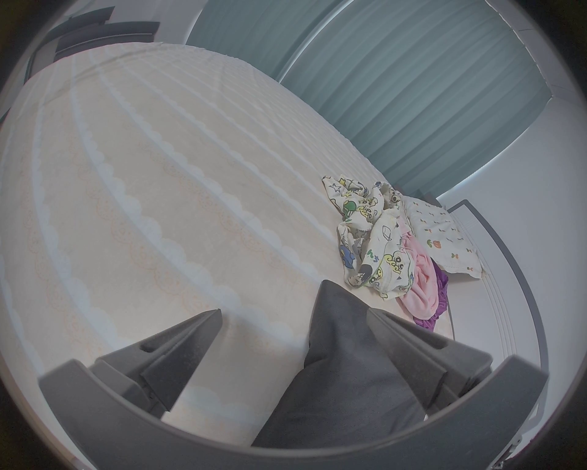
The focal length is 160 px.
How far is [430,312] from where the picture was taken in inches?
10.40

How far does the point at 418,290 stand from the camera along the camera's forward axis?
256 millimetres

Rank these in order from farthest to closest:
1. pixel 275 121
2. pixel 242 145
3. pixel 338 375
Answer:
pixel 275 121 > pixel 242 145 > pixel 338 375

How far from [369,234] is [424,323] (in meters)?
0.297

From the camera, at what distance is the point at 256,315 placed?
0.125 m

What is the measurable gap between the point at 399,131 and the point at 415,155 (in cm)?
26.0

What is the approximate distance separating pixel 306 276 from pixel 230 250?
88mm

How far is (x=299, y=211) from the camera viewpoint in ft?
0.746

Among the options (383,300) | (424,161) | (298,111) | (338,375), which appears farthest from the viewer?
(424,161)

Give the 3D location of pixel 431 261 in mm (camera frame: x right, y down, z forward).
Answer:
(392, 75, 359)

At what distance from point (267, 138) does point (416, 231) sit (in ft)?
2.770

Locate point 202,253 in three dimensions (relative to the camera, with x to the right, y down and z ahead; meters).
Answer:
(-0.077, 0.016, 0.123)

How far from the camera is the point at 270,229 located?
0.179 m

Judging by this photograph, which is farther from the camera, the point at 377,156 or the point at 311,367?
the point at 377,156

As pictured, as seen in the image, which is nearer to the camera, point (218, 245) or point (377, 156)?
point (218, 245)

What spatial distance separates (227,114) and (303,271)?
31.8 centimetres

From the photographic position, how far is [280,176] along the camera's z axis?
0.243m

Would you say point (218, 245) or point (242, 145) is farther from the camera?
point (242, 145)

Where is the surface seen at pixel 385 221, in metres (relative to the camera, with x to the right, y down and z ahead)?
(0.158, -0.023, 0.249)

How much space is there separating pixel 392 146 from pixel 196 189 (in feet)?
5.049

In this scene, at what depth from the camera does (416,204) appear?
902 millimetres

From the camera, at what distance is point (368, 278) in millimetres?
183

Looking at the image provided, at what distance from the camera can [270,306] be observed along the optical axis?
0.136 m
